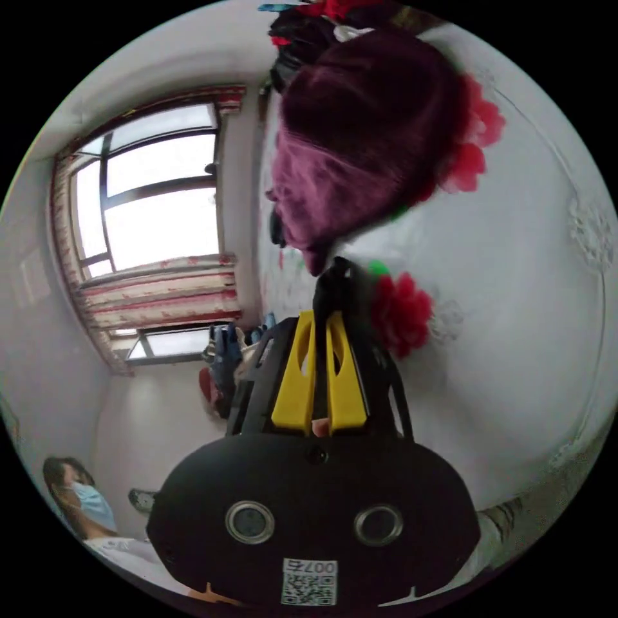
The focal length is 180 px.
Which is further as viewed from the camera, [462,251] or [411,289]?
[411,289]

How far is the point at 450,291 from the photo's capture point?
12.0cm

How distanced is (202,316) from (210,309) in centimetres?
16.0

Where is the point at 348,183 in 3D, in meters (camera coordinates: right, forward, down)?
(0.044, 0.181, -0.157)

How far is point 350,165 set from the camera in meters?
0.15

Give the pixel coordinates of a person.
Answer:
(83,502)

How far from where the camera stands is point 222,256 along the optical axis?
1.81m

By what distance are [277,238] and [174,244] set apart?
78.77 inches

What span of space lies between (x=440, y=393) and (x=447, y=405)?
0.01 m

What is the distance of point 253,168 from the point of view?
4.766 ft

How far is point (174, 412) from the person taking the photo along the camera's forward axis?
1.71 m

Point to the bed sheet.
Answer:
(515,290)

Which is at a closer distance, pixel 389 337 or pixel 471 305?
pixel 471 305

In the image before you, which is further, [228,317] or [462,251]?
[228,317]

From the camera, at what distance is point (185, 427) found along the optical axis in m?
1.65

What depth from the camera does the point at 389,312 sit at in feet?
0.64

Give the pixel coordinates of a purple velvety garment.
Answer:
[360, 129]

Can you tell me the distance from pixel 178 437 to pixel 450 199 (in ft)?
9.03

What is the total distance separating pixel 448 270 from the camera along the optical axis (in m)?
0.12

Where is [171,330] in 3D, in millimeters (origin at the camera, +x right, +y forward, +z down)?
(-1991, 2126, 214)
